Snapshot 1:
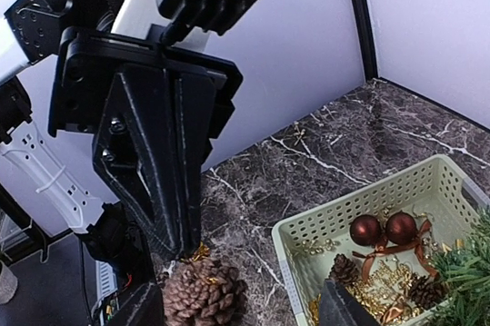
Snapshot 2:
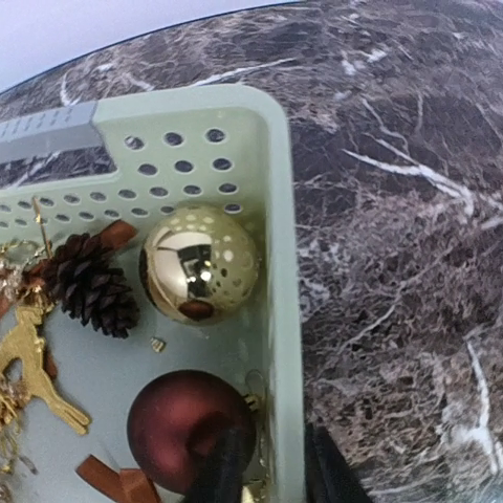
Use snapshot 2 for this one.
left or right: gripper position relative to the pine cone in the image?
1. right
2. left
1. right
